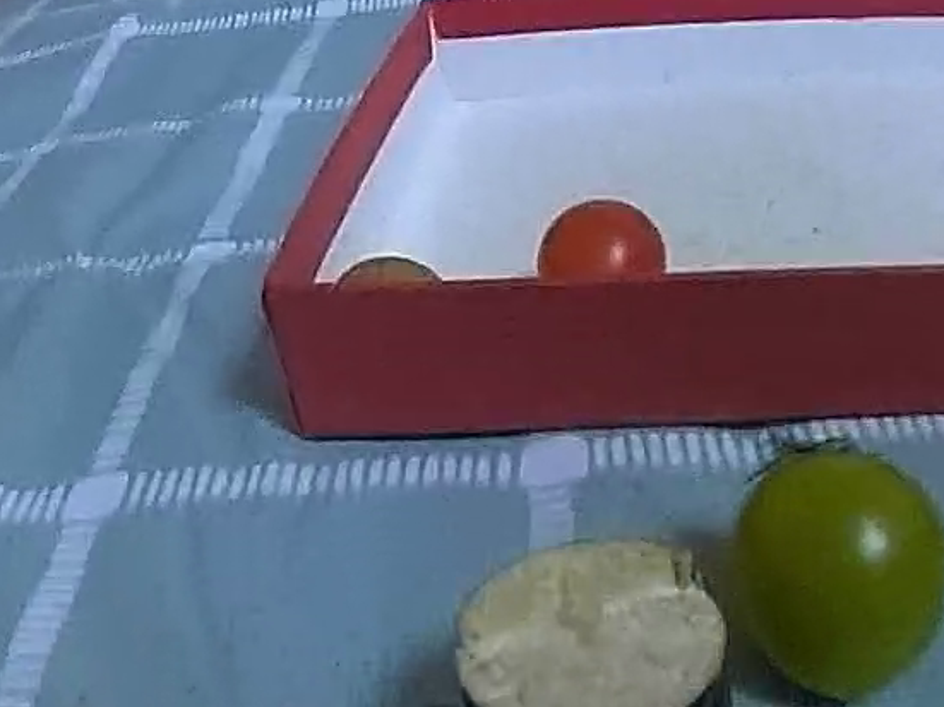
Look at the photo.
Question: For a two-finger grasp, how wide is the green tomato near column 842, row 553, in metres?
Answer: Approx. 0.032 m.

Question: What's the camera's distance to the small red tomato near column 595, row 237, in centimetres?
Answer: Approx. 25.4 cm.

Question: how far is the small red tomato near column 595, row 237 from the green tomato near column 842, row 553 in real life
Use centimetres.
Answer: Approx. 10.9 cm.

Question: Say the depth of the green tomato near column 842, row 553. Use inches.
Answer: Approx. 6.5 in.

